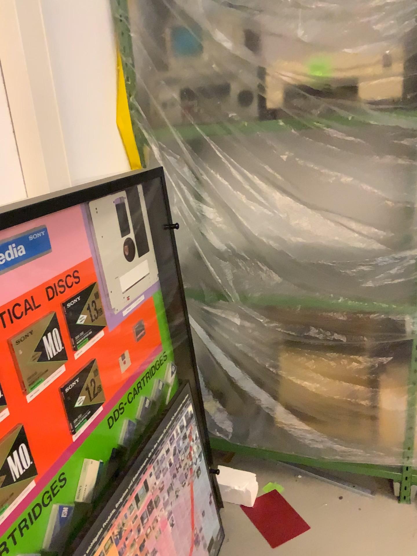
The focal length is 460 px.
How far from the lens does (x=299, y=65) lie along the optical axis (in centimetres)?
155

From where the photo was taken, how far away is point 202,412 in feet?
6.03

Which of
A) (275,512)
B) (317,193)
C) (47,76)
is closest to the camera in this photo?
(47,76)

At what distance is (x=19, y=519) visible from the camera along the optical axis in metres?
1.03

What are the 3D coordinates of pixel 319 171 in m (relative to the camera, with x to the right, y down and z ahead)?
(0.37, -0.33, 1.51)

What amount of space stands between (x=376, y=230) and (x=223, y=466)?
4.17 ft

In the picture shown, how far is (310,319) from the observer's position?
69.1 inches

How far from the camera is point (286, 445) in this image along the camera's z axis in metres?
2.03

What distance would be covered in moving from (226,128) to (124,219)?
1.71ft

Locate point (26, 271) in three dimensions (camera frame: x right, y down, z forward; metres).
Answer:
(-0.42, 0.00, 1.07)

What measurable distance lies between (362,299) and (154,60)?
3.78 ft

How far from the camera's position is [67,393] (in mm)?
1182

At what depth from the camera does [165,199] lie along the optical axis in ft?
5.35

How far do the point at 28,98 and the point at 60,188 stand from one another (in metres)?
0.23

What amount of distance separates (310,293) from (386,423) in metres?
0.56

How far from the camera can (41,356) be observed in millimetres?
1086

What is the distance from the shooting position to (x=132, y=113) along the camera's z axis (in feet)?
5.65

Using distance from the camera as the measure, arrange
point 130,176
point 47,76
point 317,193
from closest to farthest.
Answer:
1. point 47,76
2. point 130,176
3. point 317,193

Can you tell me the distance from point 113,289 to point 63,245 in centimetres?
25

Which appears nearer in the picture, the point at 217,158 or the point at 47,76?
the point at 47,76

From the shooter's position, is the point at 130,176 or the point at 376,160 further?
the point at 376,160

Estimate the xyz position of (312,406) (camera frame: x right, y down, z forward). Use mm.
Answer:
(419, 534, 1835)
